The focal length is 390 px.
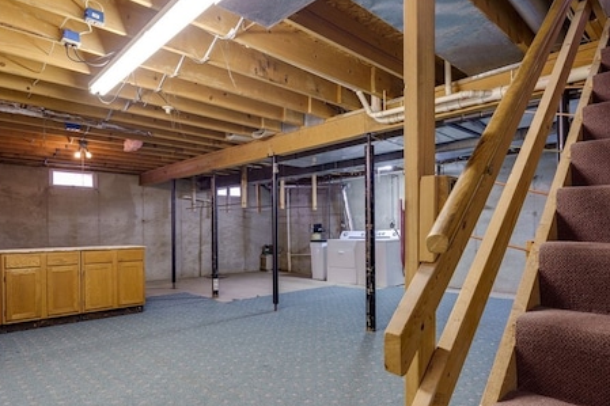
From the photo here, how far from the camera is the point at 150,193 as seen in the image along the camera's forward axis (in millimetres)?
9148

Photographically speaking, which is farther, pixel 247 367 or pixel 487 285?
pixel 247 367

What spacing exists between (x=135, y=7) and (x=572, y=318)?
121 inches

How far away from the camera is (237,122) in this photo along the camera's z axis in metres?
4.96

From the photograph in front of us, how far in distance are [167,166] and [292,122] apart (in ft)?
13.2

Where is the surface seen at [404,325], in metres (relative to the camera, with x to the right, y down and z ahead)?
(0.23, 0.29, 0.92)

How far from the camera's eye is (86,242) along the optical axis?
8066mm

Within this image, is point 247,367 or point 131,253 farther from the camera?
point 131,253

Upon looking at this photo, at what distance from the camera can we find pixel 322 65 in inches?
133

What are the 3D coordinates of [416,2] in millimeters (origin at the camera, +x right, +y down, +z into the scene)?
(365, -663, 1361)

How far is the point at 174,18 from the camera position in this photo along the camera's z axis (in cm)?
224

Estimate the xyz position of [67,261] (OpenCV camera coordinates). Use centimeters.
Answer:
(-302, 74, 475)

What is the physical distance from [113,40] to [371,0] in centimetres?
202

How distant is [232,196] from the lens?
10645 millimetres

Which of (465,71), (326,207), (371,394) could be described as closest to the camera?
(371,394)

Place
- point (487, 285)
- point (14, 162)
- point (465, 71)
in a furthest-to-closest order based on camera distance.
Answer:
1. point (14, 162)
2. point (465, 71)
3. point (487, 285)

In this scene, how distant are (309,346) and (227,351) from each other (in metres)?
0.77

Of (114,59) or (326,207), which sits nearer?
(114,59)

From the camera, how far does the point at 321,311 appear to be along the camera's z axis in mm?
5261

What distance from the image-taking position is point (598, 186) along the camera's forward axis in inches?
67.7

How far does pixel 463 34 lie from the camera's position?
291 cm

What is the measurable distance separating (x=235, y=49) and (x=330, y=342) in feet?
9.26

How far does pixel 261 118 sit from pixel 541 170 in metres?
4.55
